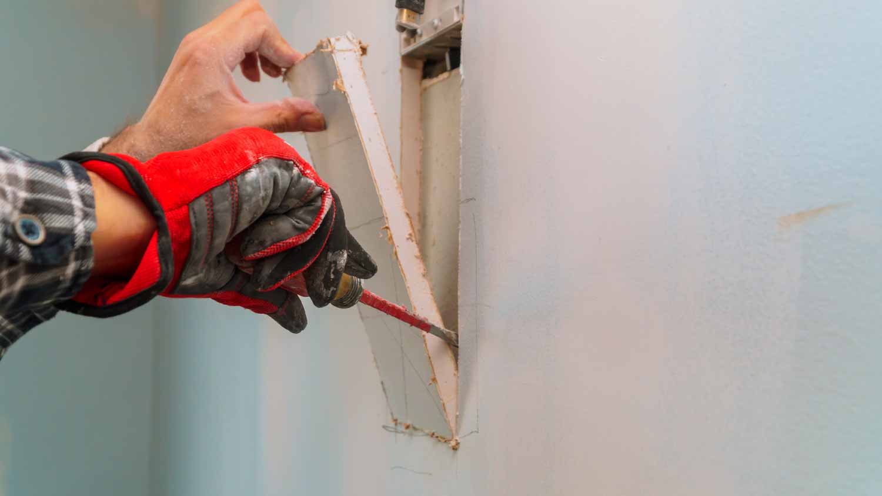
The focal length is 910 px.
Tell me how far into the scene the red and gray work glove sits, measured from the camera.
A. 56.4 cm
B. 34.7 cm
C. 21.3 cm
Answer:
A
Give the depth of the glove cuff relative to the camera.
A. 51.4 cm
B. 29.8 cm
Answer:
A
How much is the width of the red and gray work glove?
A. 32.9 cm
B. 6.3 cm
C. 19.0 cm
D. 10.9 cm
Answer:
D
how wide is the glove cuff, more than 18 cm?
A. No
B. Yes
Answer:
A
